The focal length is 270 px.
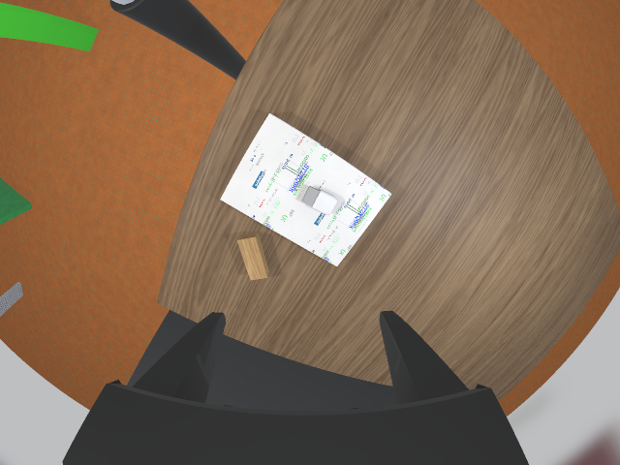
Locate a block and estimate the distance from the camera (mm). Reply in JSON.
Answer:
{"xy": [253, 256], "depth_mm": 388}

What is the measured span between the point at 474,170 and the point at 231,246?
15.92 inches

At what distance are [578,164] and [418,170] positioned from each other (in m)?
0.42

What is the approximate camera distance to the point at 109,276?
4.912 feet

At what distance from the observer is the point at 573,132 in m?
0.33

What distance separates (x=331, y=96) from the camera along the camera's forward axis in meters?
0.32

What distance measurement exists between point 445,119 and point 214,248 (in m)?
0.40

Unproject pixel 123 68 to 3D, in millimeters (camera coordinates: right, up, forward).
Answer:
(-1011, 890, 1011)

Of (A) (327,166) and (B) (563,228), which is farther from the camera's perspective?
(B) (563,228)

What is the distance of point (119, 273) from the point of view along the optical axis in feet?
4.88

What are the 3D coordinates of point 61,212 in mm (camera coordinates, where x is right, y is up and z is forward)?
(-1739, 139, 1301)

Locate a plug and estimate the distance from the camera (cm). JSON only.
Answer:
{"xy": [320, 201], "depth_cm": 34.4}

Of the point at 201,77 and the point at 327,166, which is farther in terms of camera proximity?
the point at 201,77

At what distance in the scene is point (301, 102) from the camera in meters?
0.33

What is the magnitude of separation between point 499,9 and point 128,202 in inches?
98.06

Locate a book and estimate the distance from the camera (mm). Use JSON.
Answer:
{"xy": [287, 181], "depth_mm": 344}

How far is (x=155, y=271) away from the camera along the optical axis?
1.48 metres

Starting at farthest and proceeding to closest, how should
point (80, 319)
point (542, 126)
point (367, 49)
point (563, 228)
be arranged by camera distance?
1. point (80, 319)
2. point (563, 228)
3. point (542, 126)
4. point (367, 49)

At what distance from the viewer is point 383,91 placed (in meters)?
0.32

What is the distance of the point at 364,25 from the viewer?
283 mm
